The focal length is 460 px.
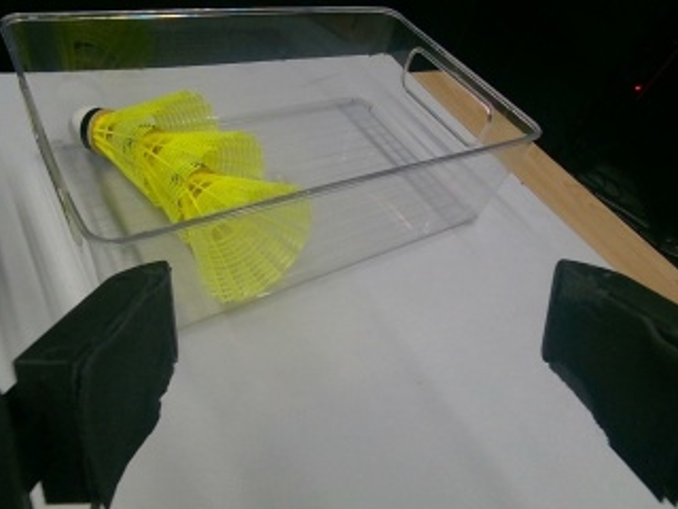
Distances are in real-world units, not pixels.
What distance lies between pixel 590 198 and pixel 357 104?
0.770 feet

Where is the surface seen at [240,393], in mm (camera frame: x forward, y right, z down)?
(209, -45, 64)

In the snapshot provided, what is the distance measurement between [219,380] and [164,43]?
199 millimetres

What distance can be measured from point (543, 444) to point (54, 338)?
23.9 cm

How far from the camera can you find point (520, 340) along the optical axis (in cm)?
27.5

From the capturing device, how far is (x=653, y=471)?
0.070 meters

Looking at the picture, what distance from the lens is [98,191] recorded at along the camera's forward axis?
25.8 centimetres

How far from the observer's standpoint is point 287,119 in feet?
1.158

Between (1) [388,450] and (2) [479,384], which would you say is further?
(2) [479,384]

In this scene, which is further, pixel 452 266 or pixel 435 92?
pixel 435 92

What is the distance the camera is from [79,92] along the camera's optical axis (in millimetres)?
266

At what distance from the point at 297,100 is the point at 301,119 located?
0.080 feet

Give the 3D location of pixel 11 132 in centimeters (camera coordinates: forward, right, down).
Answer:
(27.0, -19.9, -7.4)

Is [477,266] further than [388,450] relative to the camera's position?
Yes

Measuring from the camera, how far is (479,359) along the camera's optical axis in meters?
0.258

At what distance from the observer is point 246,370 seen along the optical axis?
217 mm

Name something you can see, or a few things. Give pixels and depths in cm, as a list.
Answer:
- shuttlecocks (198, 181): 21.8 cm
- bin (494, 117): 30.8 cm

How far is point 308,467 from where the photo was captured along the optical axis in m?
0.196
